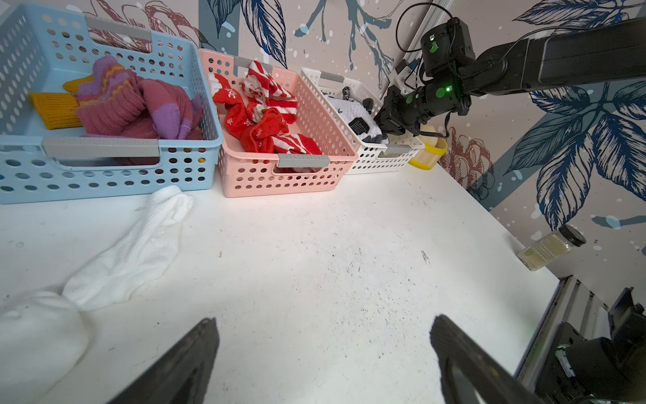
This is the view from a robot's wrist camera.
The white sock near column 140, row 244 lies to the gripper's left.
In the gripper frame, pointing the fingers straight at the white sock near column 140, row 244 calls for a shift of 0.178 meters to the left and 0.051 meters down.
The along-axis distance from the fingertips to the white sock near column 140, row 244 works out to 0.117 meters.
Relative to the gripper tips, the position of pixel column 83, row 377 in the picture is lower.
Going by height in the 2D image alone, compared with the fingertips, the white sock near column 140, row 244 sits higher.
